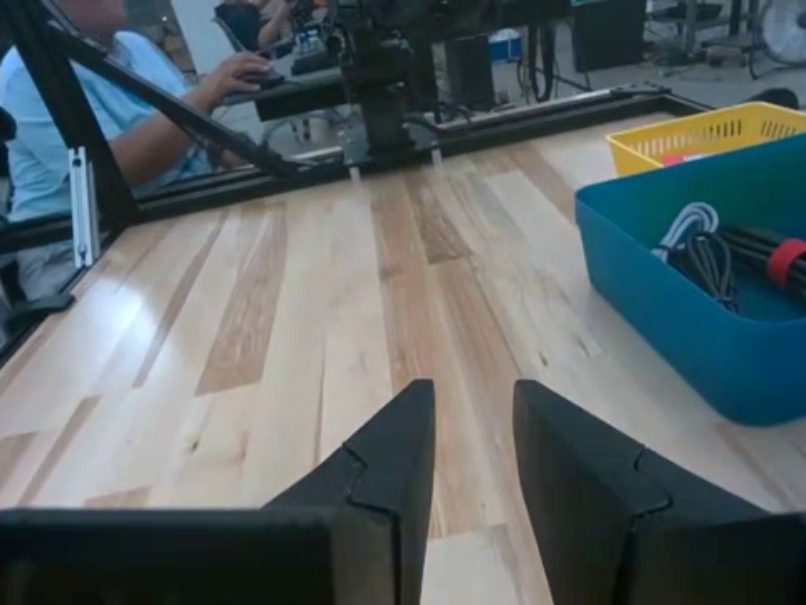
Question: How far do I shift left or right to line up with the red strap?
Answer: 21.4 cm to the right

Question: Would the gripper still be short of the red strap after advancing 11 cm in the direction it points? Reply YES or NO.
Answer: YES

